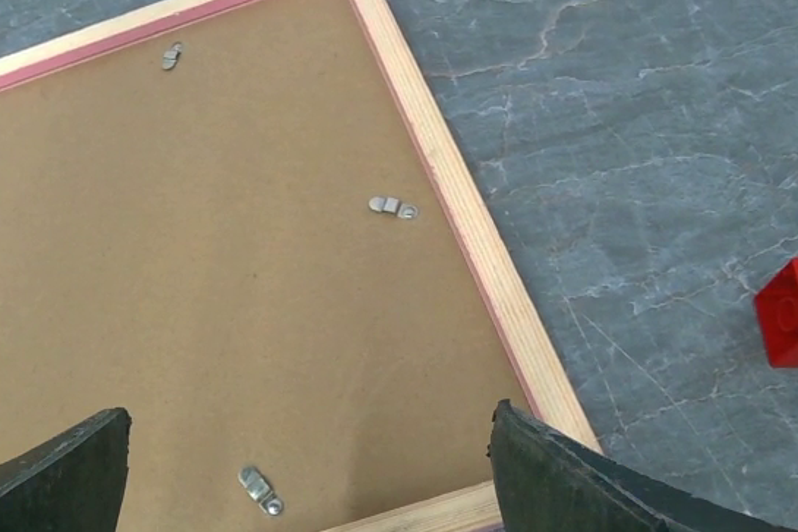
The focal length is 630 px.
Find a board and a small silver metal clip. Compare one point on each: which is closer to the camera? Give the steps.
Board: at (109, 244), depth ≈ 32.1 cm
Small silver metal clip: at (255, 482), depth ≈ 26.1 cm
Comparison: 26.1 < 32.1
Answer: small silver metal clip
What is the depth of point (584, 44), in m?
0.328
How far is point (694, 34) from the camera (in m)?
0.319
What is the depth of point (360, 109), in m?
0.335
